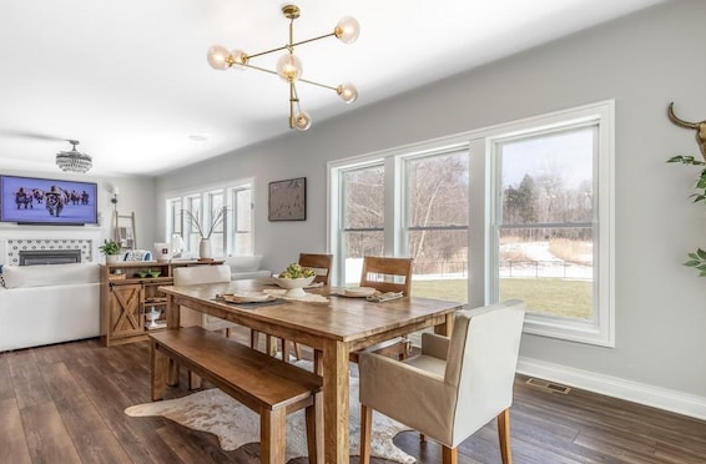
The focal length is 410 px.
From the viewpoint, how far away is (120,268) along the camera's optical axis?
439 centimetres

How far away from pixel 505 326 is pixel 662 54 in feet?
7.49

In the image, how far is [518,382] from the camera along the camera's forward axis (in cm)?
320

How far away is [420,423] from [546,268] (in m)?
2.07

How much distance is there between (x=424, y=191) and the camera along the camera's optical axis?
4174 millimetres

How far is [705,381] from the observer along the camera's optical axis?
2.61 m

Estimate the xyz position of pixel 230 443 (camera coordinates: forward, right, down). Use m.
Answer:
(2.32, -0.70, 1.20)

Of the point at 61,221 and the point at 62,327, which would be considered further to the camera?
the point at 61,221

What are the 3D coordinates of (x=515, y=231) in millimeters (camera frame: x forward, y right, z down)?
(3511, 1366, -3)

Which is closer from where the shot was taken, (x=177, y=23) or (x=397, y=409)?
(x=397, y=409)

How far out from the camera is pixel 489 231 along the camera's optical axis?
360 centimetres

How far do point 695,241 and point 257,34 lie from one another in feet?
10.6

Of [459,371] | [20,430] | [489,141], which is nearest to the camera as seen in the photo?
[459,371]

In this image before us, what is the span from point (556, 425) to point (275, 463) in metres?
1.75

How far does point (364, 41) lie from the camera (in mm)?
3148

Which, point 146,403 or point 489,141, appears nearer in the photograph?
point 146,403

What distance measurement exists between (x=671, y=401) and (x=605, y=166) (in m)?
1.60

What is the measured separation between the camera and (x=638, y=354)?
283cm

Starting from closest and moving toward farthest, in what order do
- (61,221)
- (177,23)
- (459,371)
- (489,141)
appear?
1. (459,371)
2. (177,23)
3. (489,141)
4. (61,221)

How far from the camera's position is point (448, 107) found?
12.6 feet

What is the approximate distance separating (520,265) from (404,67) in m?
1.94

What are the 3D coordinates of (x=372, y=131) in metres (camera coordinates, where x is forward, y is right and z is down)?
(4.49, 0.21, -1.08)

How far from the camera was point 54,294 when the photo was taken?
13.4ft
